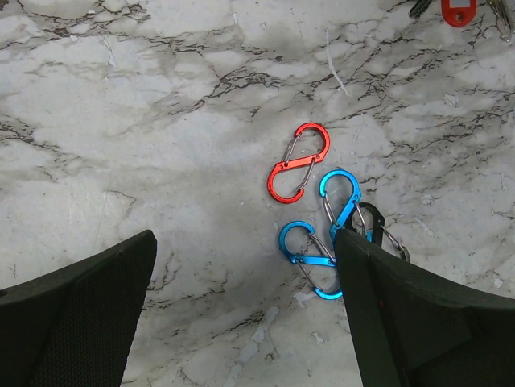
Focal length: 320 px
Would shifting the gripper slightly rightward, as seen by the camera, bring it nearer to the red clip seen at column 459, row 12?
yes
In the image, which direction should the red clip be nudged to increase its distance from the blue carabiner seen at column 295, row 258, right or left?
right
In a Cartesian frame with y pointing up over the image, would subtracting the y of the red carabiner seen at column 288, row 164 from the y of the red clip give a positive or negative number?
positive
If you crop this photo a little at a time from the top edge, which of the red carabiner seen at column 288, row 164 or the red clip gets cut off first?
the red clip
